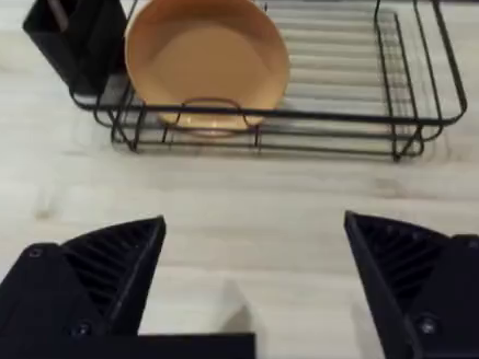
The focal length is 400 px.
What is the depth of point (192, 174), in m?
0.476
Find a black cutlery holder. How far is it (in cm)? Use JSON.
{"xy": [77, 48], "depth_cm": 43.6}
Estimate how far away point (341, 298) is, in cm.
40.2
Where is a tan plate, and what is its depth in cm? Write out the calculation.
Location: (206, 54)
Endpoints: (126, 51), (286, 51)
Apparent size = 286 - 126 = 160 px
Real size ≈ 17.1 cm
Distance = focal length · real size / apparent size = 400 · 17.1 / 160 = 42.8 cm
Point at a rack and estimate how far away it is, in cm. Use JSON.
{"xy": [374, 92], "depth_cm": 53.5}
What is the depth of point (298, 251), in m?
0.427
